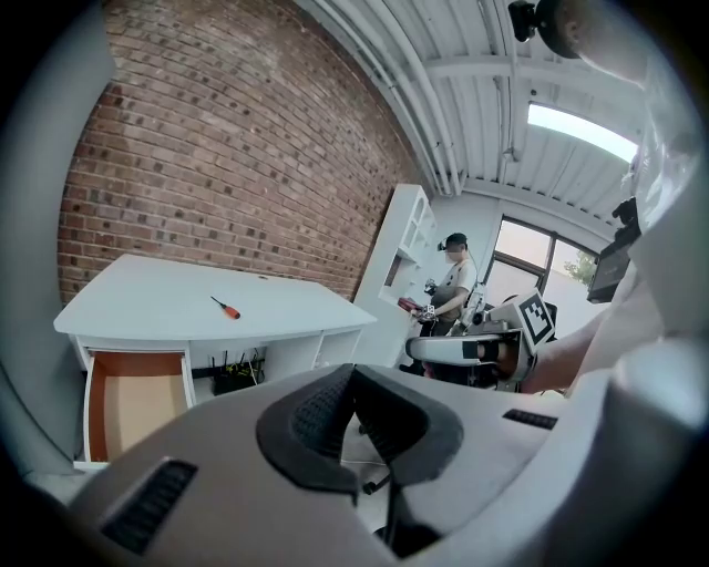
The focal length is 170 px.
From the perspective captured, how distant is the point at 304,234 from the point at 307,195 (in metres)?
0.265

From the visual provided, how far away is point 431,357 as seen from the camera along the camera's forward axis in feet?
0.536

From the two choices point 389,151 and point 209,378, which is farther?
point 389,151

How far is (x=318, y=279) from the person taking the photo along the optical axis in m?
1.368

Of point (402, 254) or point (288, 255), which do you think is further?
point (402, 254)

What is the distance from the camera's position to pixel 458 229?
2.480m

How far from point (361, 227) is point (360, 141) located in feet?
2.518

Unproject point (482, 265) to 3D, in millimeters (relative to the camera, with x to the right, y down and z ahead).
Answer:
(2055, -302, 2285)

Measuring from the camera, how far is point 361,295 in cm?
170.7

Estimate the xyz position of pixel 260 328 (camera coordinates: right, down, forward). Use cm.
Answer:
(-27.8, 13.3, 45.4)

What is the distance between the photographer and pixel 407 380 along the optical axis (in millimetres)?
82

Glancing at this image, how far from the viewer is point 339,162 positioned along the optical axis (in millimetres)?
1089

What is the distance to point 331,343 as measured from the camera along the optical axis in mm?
1076

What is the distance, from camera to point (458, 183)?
208.6cm

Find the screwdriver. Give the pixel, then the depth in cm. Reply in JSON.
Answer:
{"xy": [226, 309], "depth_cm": 43.6}

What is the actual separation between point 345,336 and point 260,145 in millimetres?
1210

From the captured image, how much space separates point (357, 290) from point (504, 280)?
259.0 cm

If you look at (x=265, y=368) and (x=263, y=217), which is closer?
(x=263, y=217)
